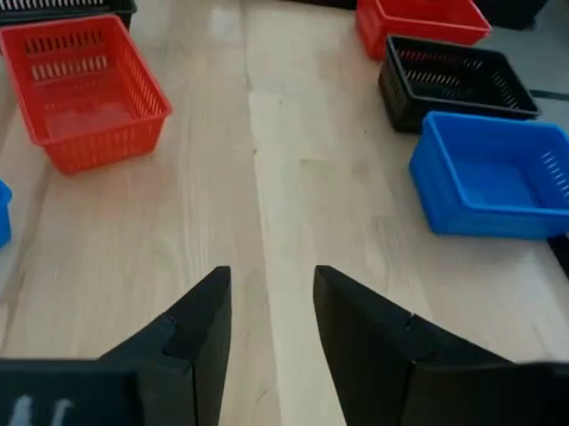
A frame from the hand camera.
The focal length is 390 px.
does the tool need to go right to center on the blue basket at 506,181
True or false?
true
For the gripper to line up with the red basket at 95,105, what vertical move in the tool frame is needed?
23mm up
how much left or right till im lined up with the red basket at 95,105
154mm to the left
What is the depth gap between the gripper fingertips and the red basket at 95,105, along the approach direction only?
approximately 302mm
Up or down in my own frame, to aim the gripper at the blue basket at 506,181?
down
